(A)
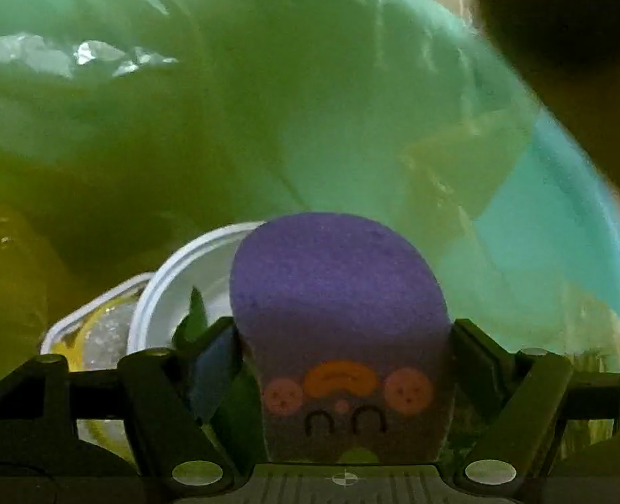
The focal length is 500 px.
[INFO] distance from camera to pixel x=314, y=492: 6 centimetres
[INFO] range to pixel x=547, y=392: 8 centimetres
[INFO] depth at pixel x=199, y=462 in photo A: 7 centimetres
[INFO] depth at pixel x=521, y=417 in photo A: 8 centimetres
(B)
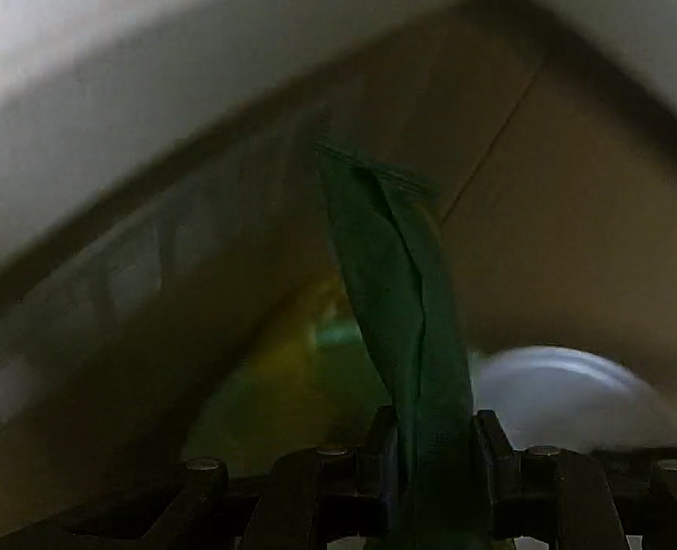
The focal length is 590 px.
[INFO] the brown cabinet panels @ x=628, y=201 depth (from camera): 32 centimetres
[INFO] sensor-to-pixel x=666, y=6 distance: 23 centimetres
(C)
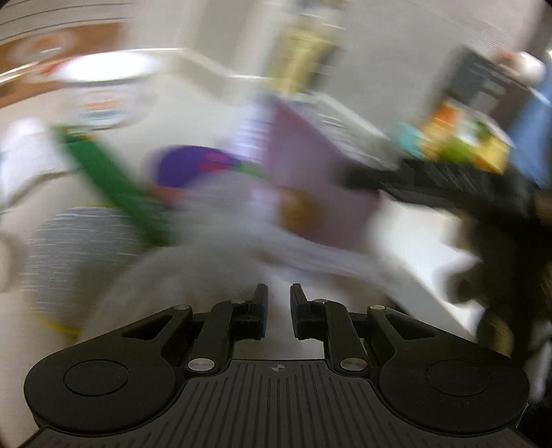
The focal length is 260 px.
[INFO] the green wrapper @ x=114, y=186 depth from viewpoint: 19 centimetres
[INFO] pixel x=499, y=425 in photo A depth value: 7 centimetres
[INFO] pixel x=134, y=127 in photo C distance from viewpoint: 29 centimetres
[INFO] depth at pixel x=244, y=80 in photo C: 42 centimetres
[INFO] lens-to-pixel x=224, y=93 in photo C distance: 41 centimetres
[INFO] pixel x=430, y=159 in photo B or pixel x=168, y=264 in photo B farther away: Pixel x=430, y=159 in photo B
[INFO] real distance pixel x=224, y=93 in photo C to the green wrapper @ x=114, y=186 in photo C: 30 centimetres
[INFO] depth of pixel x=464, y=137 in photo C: 47 centimetres
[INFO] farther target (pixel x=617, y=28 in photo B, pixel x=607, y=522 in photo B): Pixel x=617, y=28 in photo B
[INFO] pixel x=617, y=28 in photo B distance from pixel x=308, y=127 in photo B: 16 centimetres
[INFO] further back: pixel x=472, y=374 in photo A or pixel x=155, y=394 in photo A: Pixel x=472, y=374 in photo A
